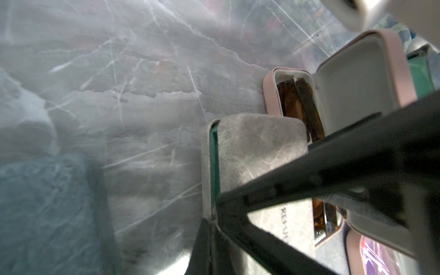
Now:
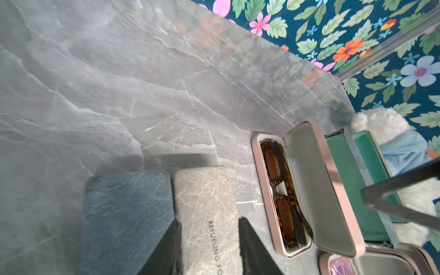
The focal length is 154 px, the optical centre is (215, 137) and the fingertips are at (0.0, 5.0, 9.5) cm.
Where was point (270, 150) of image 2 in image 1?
[293, 95]
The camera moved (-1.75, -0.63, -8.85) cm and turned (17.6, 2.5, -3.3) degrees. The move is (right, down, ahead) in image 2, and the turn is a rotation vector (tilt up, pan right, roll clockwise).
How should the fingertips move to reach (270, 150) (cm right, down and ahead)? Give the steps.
In image 1: (293, 95)
Lens distortion: small
Corrected for the turn = (293, 95) rotated by (-17.6, -2.5, 3.3) degrees = (283, 148)
Shift in x = 283 - 270 = 13 px
Pixels from centre = 283 - 215 = 68 px
Depth = (focal length × move right - pixels from centre × move ahead) / shift = (154 × (-1.75) - 68 × (-8.85)) / 13 = (-269.5 - (-601.8)) / 13 = 332.3 / 13 = 25.6 cm
Right of the camera = (x - centre x) × depth / focal length = (270 - 215) × 25.6 / 154 = 9.1 cm
Down from the camera = (y - centre y) × depth / focal length = (150 - 137) × 25.6 / 154 = 2.2 cm
Offset = (right, down, depth) - fingertips = (9.1, 2.2, 25.6) - (0.0, 5.0, 9.5) = (9.1, -2.8, 16.1) cm
Between the fingers? no
